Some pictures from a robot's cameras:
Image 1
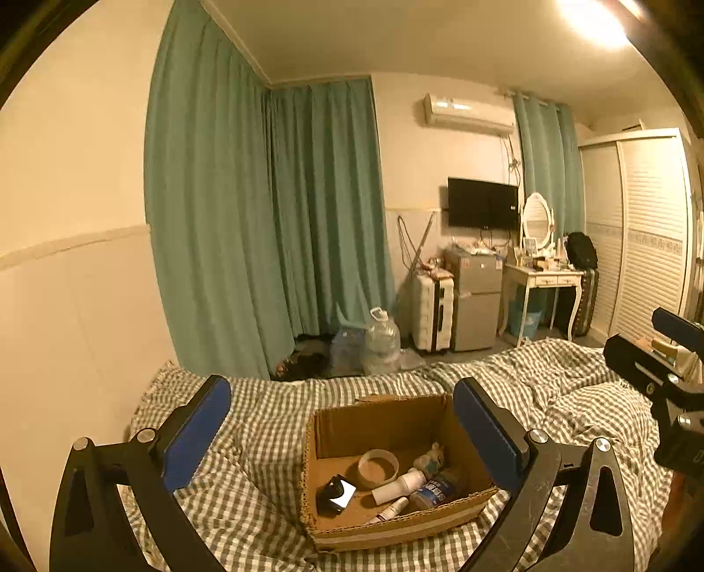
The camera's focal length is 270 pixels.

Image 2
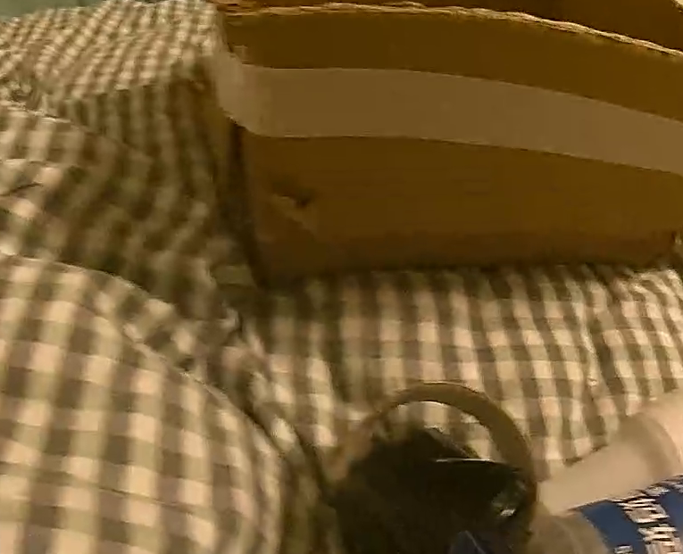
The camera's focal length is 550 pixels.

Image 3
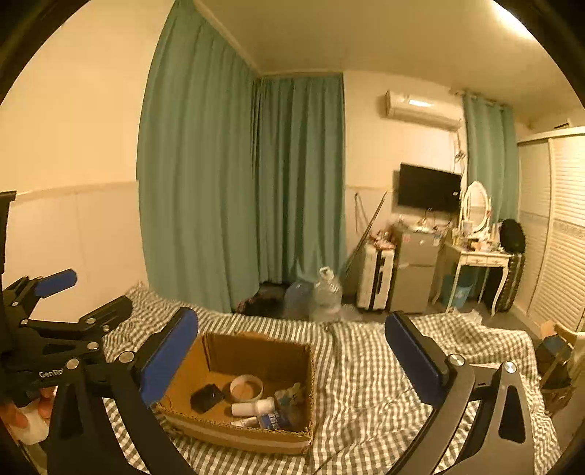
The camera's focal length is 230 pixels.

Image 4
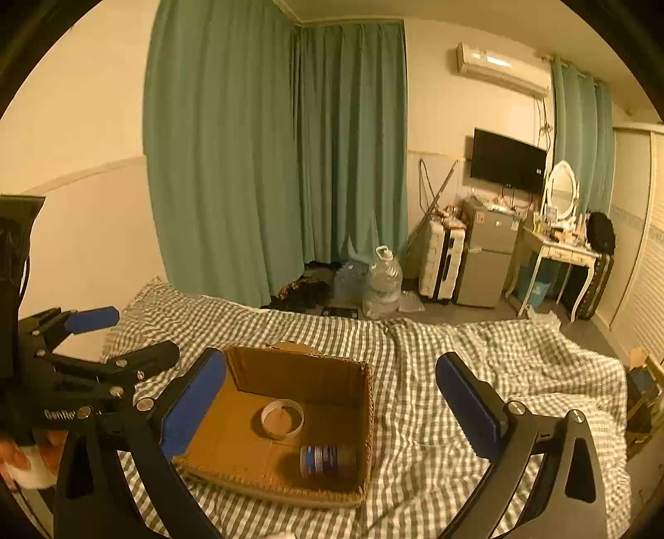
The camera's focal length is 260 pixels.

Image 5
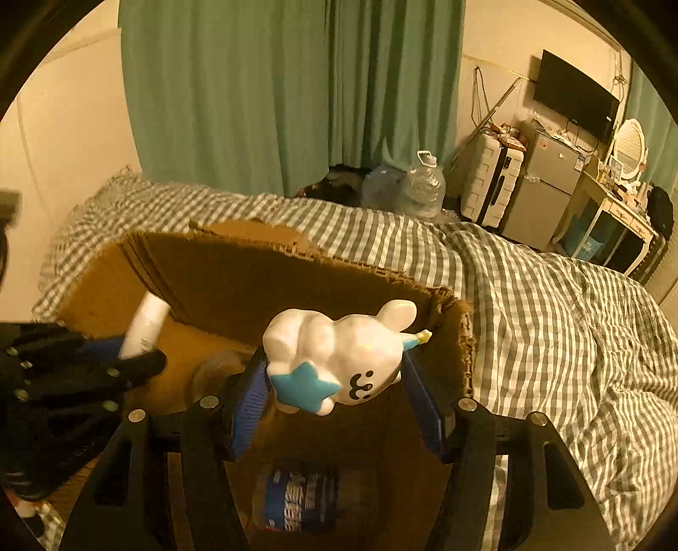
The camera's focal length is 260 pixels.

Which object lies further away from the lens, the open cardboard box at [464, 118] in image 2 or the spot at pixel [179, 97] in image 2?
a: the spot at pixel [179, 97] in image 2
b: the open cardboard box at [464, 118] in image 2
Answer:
a: the spot at pixel [179, 97] in image 2
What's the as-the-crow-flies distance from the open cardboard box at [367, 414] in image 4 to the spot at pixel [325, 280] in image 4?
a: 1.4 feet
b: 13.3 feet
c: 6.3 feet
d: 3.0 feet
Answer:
c: 6.3 feet
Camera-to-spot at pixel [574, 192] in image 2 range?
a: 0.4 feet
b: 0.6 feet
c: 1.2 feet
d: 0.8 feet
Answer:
d: 0.8 feet
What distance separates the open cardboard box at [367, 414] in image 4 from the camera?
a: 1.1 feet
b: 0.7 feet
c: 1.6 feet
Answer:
a: 1.1 feet
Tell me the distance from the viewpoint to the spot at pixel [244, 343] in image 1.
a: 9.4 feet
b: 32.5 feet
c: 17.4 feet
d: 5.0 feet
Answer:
d: 5.0 feet
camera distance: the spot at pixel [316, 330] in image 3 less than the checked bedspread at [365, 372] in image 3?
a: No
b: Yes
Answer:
a: No
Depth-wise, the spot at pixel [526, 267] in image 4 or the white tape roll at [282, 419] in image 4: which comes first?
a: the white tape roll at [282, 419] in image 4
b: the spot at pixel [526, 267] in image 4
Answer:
a: the white tape roll at [282, 419] in image 4
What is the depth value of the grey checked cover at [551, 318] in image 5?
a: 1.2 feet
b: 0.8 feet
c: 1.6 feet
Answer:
b: 0.8 feet
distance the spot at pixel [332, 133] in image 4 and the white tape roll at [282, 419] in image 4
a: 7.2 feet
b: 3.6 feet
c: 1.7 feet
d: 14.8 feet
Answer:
a: 7.2 feet
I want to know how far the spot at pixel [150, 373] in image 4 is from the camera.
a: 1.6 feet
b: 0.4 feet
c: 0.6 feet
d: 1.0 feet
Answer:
b: 0.4 feet
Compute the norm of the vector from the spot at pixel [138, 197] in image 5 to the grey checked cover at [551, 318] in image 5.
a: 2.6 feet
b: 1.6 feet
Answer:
a: 2.6 feet
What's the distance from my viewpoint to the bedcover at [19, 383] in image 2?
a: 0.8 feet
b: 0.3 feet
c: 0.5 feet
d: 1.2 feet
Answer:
c: 0.5 feet
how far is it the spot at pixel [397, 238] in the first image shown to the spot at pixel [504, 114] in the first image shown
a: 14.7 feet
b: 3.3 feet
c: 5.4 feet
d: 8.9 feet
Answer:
c: 5.4 feet
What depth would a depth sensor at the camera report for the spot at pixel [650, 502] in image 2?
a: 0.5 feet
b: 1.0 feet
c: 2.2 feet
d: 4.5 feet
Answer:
a: 0.5 feet
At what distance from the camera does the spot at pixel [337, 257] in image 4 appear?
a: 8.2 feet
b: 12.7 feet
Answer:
a: 8.2 feet
